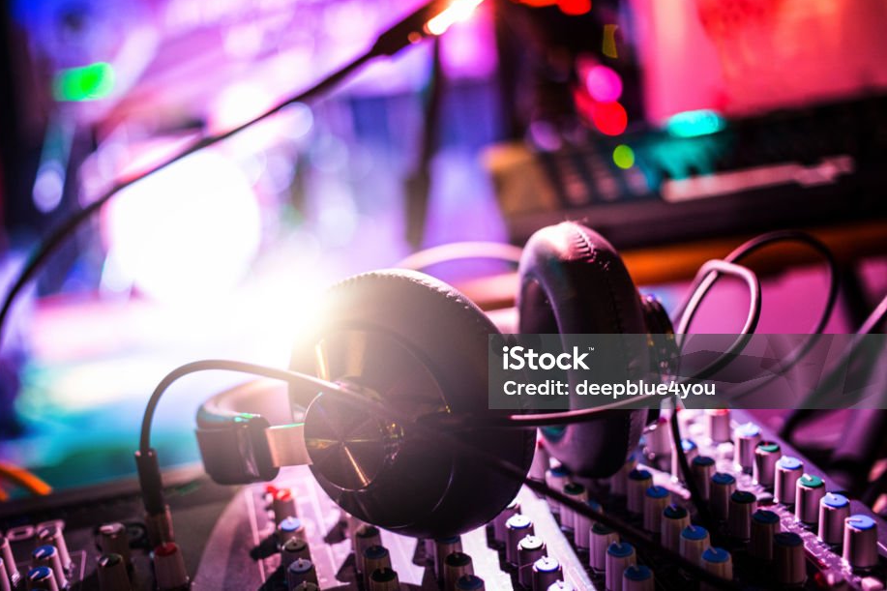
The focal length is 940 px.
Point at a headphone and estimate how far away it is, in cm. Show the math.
Pixel: (437, 376)
Endpoints: (208, 471), (659, 309)
Size in pixels = sqrt((659 - 208)^2 + (471 - 309)^2) = 479 px
Physical size: about 17.2 cm
Distance = focal length * physical size / size in pixels = 940 * 17.2 / 479 = 33.8 cm
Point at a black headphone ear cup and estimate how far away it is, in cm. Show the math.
Pixel: (417, 381)
Endpoints: (373, 272), (462, 532)
Size in pixels = sqrt((462 - 373)^2 + (532 - 272)^2) = 275 px
Physical size: about 9.7 cm
Distance = focal length * physical size / size in pixels = 940 * 9.7 / 275 = 33.2 cm
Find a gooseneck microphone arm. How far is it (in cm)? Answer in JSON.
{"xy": [73, 221], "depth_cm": 43.6}
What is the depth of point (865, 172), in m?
0.629
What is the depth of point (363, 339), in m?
0.341
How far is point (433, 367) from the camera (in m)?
0.328
